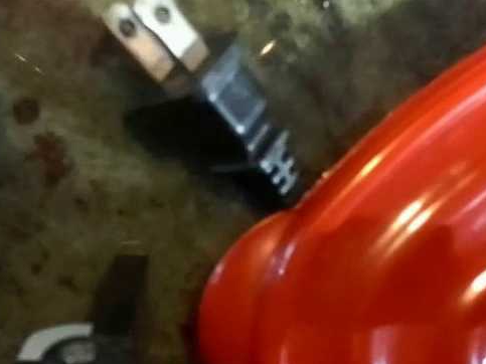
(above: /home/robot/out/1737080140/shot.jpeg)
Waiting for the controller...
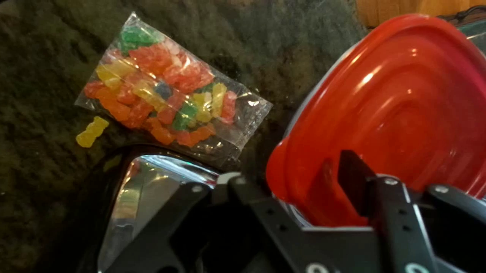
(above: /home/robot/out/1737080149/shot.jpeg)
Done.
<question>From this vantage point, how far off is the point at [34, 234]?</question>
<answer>roughly 0.249 m</answer>
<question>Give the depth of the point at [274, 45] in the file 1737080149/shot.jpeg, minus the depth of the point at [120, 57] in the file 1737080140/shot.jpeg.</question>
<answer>0.094 m</answer>
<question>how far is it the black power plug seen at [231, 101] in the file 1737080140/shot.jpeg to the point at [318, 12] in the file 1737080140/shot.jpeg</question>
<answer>roughly 0.040 m</answer>
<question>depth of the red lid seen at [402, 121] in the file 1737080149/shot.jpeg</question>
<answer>roughly 0.187 m</answer>
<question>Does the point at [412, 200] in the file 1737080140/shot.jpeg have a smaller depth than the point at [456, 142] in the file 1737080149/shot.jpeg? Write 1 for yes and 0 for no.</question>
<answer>1</answer>
